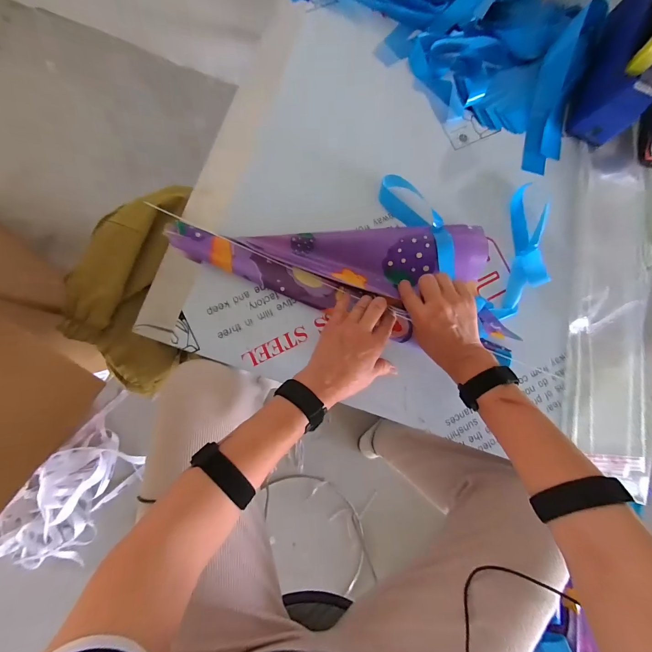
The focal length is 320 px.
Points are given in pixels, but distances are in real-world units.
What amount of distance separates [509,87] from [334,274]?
0.439 metres

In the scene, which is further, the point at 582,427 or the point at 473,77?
the point at 473,77

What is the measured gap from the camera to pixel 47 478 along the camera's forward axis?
73.8cm

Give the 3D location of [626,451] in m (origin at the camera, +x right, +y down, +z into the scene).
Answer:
(0.452, 0.188, 0.479)

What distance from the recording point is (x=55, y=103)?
1034 millimetres

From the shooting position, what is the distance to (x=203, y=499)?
0.280 m

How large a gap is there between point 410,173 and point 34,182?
3.899 feet

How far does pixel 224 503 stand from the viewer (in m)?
0.295

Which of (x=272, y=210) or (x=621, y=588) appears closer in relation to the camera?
(x=621, y=588)

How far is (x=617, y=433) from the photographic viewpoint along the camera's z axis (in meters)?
0.488

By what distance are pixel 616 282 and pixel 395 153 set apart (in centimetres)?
40.4

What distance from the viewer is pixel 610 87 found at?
0.491 meters

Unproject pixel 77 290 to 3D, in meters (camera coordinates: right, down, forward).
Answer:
(-0.382, -0.055, 0.488)

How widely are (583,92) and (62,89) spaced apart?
1.441 meters

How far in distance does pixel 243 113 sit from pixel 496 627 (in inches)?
29.85

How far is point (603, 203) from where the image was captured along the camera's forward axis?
516mm

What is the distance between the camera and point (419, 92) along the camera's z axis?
516mm

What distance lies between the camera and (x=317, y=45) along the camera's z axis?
515mm

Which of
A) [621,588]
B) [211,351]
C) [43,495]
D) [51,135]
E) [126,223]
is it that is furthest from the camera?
[51,135]

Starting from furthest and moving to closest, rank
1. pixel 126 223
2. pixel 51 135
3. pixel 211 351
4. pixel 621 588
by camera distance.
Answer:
pixel 51 135 > pixel 126 223 > pixel 211 351 > pixel 621 588

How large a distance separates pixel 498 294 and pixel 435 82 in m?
0.355

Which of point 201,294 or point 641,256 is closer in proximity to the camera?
point 201,294

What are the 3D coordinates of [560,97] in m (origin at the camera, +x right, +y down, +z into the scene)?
(0.384, -0.375, 0.521)
